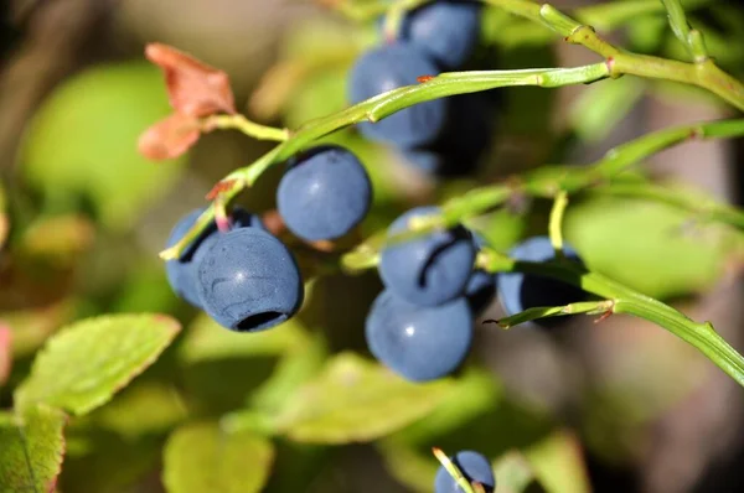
the depth at the shadowed leaf located at x=94, y=359? (Unit: m) 0.116
the depth at the green branch located at x=387, y=108? (Unit: m) 0.095
the depth at the blueberry located at x=249, y=281? (Unit: m) 0.095
the depth at the green leaf located at x=356, y=403? (Unit: m) 0.126
the depth at the surface at x=273, y=354? (Unit: m) 0.136
